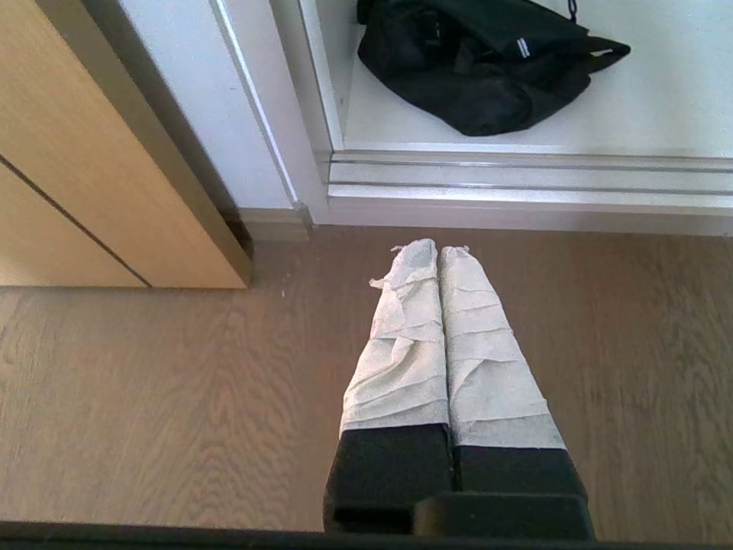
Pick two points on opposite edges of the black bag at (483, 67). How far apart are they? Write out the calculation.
True size ≈ 39.3 cm
Edge pixels: (368, 67), (605, 67)
Size in pixels = 605 - 368 = 237 px
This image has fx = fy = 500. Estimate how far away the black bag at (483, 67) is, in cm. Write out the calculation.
Depth = focal length × true size / size in pixels = 500 × 39.3 / 237 = 82.9 cm
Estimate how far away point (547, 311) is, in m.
0.754
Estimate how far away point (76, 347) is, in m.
0.778
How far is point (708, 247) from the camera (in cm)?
78.1
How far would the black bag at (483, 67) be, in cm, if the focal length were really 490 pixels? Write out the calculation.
Depth = focal length × true size / size in pixels = 490 × 39.3 / 237 = 81.3 cm
